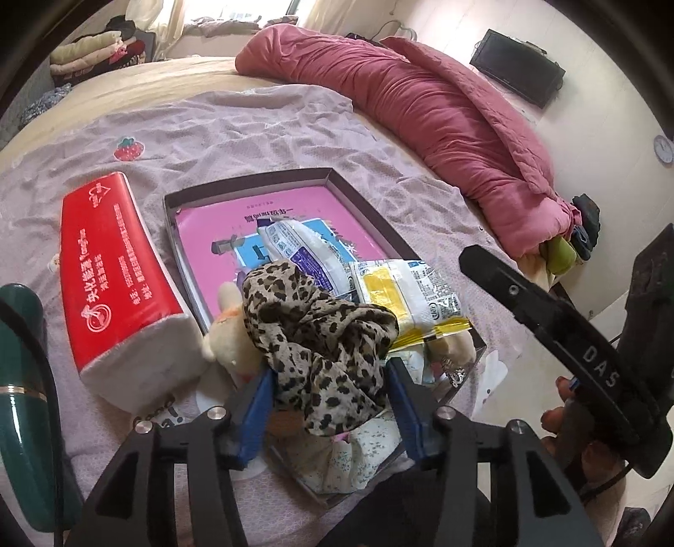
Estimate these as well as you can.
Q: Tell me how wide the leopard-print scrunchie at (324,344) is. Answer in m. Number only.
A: 0.071
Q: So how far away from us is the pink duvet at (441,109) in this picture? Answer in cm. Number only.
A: 48.7
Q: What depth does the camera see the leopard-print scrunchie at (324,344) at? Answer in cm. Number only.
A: 11.9
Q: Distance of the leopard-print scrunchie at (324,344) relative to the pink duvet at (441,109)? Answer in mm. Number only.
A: 672
